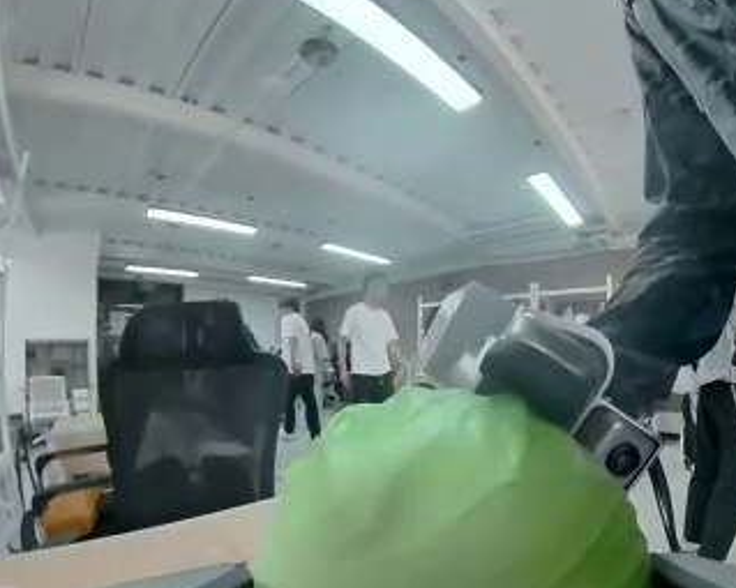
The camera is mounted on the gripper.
Input: office chair visible?
Output: yes
